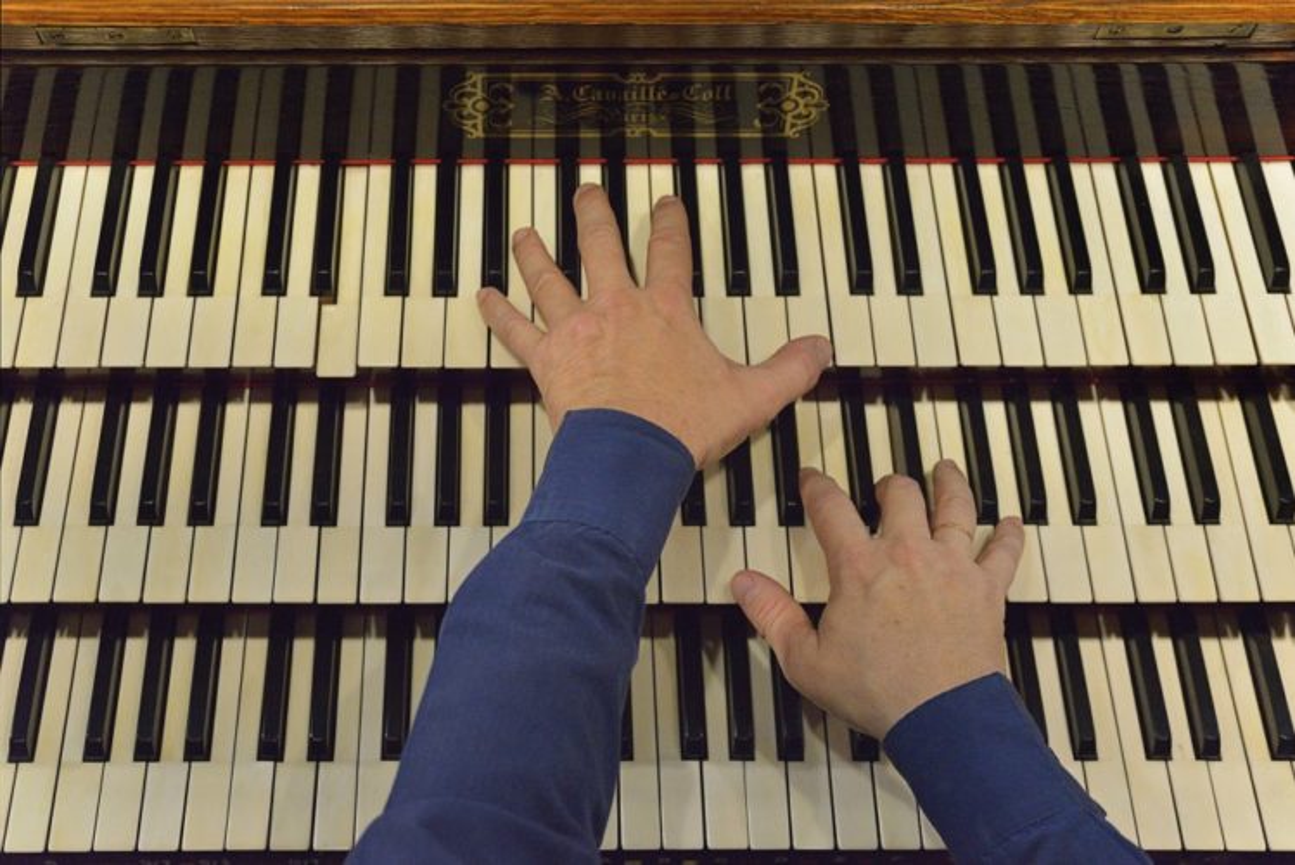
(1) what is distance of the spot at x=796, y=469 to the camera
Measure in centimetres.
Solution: Roughly 97.3cm
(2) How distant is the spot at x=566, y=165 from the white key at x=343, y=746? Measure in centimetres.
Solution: Roughly 34.5cm
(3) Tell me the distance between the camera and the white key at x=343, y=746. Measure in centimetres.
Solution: Roughly 95.1cm
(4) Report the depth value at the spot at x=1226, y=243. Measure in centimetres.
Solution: Roughly 100.2cm
